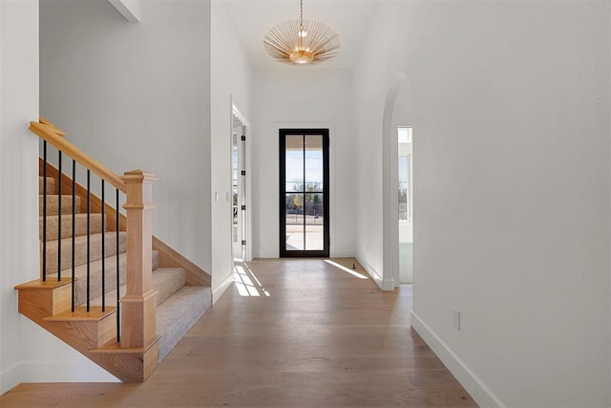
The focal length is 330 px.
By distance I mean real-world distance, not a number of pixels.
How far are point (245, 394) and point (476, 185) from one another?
1.66m

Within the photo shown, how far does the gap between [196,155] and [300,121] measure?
9.69 feet

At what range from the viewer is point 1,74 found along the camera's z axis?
182cm

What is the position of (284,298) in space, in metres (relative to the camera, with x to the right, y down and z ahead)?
(-0.22, 1.00, 3.54)

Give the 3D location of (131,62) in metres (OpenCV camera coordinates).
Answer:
(-1.76, -1.43, 3.36)

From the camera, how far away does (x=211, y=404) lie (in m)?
1.73

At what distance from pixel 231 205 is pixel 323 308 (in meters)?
1.72

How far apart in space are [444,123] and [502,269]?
1.00 meters

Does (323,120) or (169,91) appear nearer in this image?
(169,91)

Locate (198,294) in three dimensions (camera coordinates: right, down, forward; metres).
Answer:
(-0.99, 0.84, 3.07)

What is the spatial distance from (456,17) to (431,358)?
6.90 feet

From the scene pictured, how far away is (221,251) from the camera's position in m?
3.70

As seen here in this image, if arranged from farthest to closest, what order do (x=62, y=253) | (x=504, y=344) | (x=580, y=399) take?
(x=62, y=253)
(x=504, y=344)
(x=580, y=399)

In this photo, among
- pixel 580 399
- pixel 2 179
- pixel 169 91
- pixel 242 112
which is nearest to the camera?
pixel 580 399

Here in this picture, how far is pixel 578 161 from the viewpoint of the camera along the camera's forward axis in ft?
3.53

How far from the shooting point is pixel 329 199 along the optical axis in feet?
19.4

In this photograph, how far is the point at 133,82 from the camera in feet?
11.0

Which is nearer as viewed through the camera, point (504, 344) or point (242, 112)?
point (504, 344)

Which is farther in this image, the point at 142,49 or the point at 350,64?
the point at 350,64

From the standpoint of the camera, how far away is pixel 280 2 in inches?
155

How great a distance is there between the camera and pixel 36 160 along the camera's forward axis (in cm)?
200

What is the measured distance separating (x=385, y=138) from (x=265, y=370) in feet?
8.88

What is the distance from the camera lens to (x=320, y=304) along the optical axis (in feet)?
10.9
